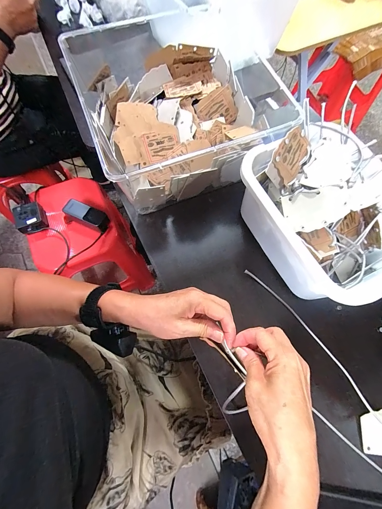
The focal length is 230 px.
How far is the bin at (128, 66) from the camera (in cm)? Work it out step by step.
Edges: (101, 167), (295, 99)
Actual span ≈ 38.3 cm
Span in the image = sqrt((295 - 101)^2 + (167 - 99)^2) = 206 px
Distance from the camera = focal length * actual span / span in the image = 230 * 38.3 / 206 = 42.8 cm
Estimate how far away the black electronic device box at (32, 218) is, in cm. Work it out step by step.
Edges: (14, 223), (46, 215)
Actual span ≈ 10.1 cm
Span in the image = sqrt((46 - 14)^2 + (223 - 215)^2) = 33 px
Distance from the camera = focal length * actual span / span in the image = 230 * 10.1 / 33 = 70.4 cm
